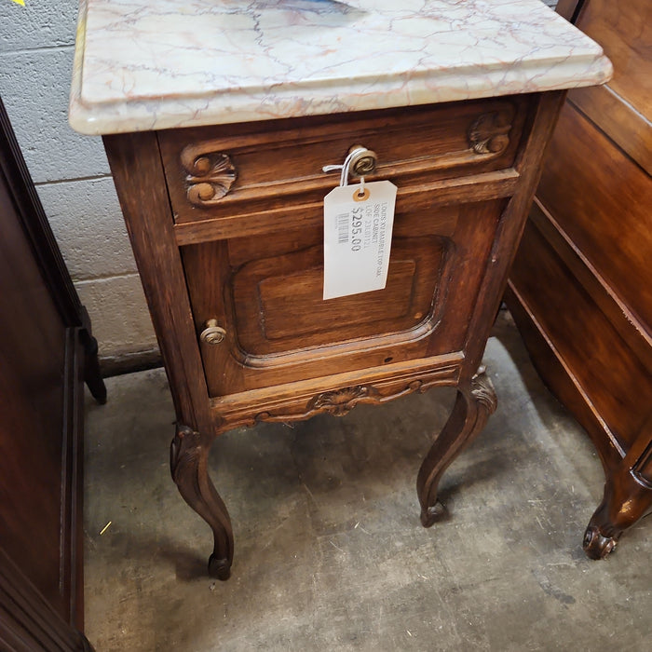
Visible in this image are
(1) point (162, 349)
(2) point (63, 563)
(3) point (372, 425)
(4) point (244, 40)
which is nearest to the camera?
(4) point (244, 40)

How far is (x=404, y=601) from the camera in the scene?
1037mm

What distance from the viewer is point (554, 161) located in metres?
0.99

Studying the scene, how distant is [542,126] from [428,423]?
2.71ft

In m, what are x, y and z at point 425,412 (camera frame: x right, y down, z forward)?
(0.22, 0.19, 1.33)

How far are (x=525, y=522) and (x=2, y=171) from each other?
1.09 meters

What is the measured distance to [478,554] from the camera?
1.10m

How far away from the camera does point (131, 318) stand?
4.27 feet

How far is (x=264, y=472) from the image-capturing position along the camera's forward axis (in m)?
1.21

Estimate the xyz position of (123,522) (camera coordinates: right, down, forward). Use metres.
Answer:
(-0.39, 0.37, 1.13)

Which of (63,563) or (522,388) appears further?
(522,388)

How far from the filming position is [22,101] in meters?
0.95

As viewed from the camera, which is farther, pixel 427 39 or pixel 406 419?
pixel 406 419

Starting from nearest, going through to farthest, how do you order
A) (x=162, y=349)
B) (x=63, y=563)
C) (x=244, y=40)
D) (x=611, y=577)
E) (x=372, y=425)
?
(x=244, y=40), (x=162, y=349), (x=63, y=563), (x=611, y=577), (x=372, y=425)

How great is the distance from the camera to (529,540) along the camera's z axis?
1118 mm

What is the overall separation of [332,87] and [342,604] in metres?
0.87

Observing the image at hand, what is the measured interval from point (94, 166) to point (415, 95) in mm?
726

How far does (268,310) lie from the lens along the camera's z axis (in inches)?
27.1

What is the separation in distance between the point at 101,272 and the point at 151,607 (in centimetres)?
64

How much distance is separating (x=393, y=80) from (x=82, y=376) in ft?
2.95

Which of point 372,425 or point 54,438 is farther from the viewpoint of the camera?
point 372,425

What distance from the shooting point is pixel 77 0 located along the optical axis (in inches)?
34.7

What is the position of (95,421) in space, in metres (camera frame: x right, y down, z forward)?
(-0.50, 0.21, 1.30)
